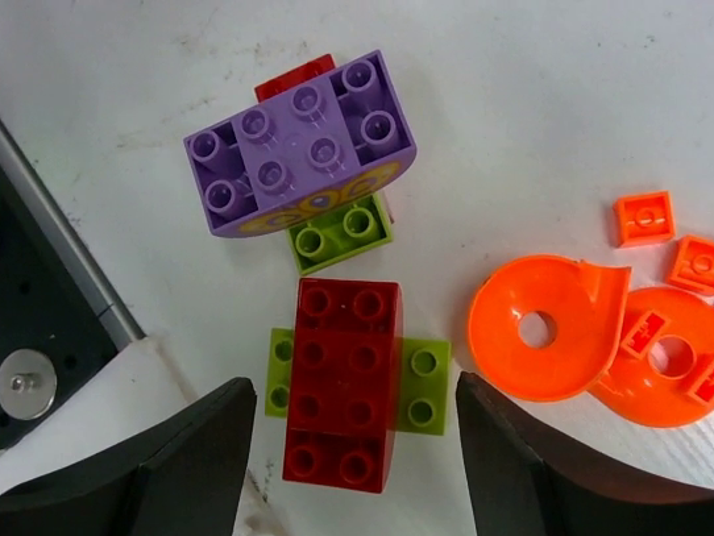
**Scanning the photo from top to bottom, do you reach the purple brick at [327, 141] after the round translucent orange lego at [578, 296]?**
No.

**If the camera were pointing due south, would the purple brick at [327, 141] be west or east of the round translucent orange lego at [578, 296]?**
East.

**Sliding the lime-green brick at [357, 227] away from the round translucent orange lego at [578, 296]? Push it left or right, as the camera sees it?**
Left.

